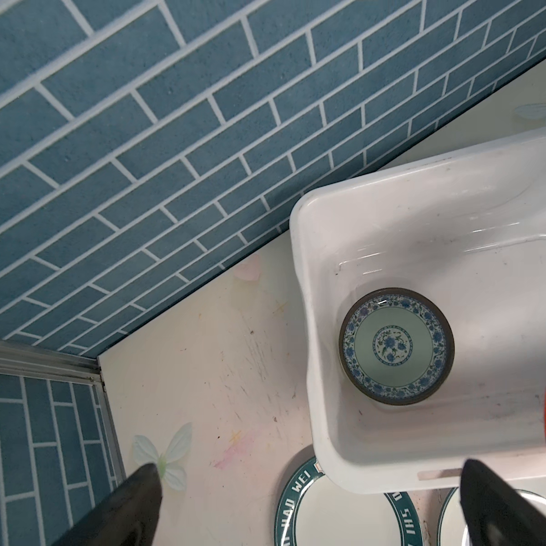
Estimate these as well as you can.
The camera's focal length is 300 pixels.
Q1. Check: the blue-green patterned plate at pixel (396, 346) lies to the left of the end effector? (yes/no)
A1. No

